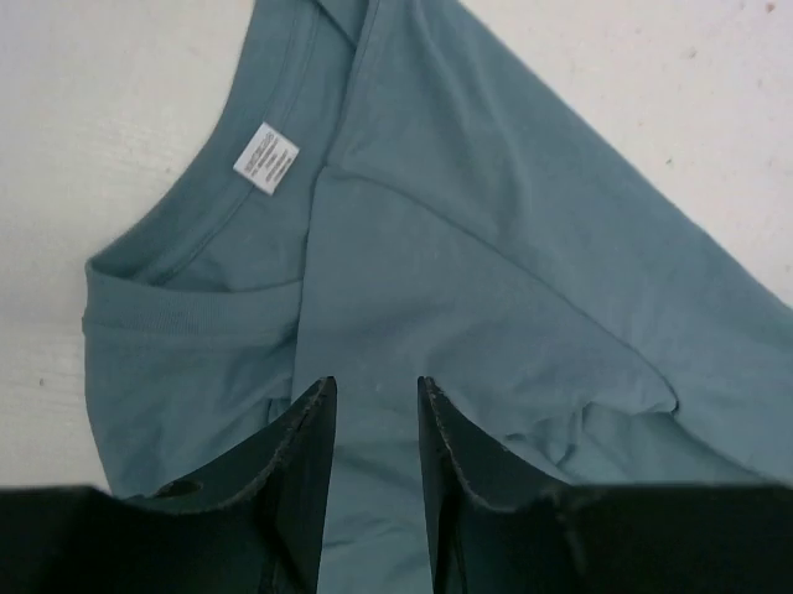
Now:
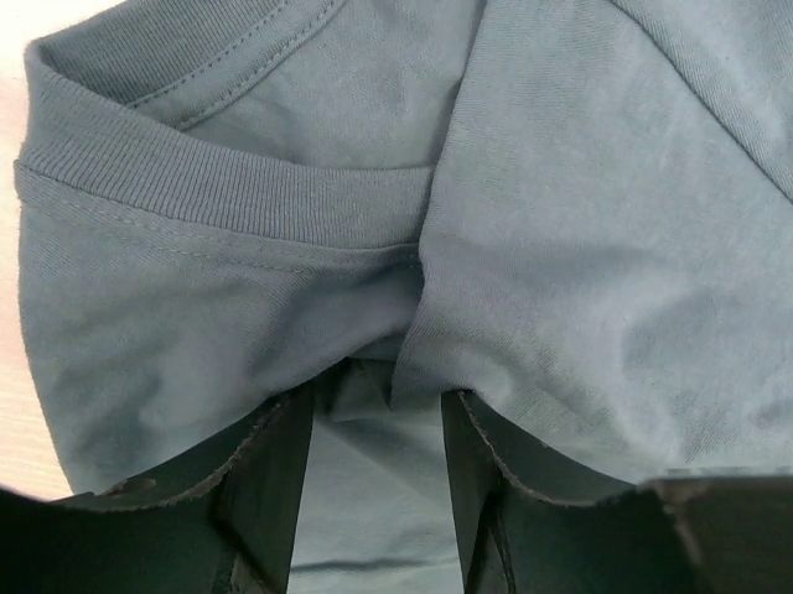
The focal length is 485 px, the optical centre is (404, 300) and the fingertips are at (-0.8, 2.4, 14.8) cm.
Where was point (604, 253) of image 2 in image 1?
[410, 311]
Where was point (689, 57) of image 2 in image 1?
[431, 201]
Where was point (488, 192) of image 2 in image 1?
[335, 288]
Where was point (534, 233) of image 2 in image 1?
[365, 307]
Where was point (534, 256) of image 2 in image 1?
[368, 319]
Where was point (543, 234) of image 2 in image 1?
[371, 306]
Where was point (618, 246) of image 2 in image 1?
[421, 305]
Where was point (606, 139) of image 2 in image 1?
[398, 249]
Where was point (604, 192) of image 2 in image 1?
[403, 277]
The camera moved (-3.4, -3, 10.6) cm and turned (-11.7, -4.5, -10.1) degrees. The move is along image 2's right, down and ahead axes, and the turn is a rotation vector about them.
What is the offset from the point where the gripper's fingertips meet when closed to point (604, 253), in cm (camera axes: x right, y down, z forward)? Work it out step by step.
Same point in image 1: (410, 311)
Lens distortion: small
With the camera's turn undone = (410, 311) rotated by (11.7, 4.5, 10.1) degrees = (455, 216)
Disparity in x = 455 - 604 = -149 px
Pixels from centre = 455 - 404 = 51 px
Depth = (focal length * move right - pixels from centre * move ahead) / disparity = (485 * (-3.4) - 51 * 10.6) / (-149) = (-1649 - 540.6) / (-149) = -2189.6 / (-149) = 14.7 cm
Right of the camera = (x - centre x) * depth / focal length = (604 - 404) * 14.7 / 485 = 6.1 cm
Down from the camera = (y - centre y) * depth / focal length = (253 - 300) * 14.7 / 485 = -1.4 cm
Offset = (right, down, depth) - fingertips = (6.1, -1.4, 14.7) - (-0.8, 2.4, 14.8) = (6.9, -3.8, -0.1) cm
Between the fingers? no
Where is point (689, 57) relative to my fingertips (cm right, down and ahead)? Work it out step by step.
Same point in image 1: (431, 201)
Lens distortion: small
With the camera's turn undone = (431, 201) rotated by (11.7, 4.5, 10.1) degrees = (500, 101)
Disparity in x = 500 - 689 = -189 px
Pixels from centre = 500 - 404 = 96 px
Depth = (focal length * move right - pixels from centre * move ahead) / disparity = (485 * (-3.4) - 96 * 10.6) / (-189) = (-1649 - 1017.6) / (-189) = -2666.6 / (-189) = 14.1 cm
Right of the camera ≈ 8.4 cm
Down from the camera ≈ -7.2 cm
Offset = (right, down, depth) - fingertips = (8.4, -7.2, 14.1) - (-0.8, 2.4, 14.8) = (9.2, -9.6, -0.7) cm
Between the fingers? no
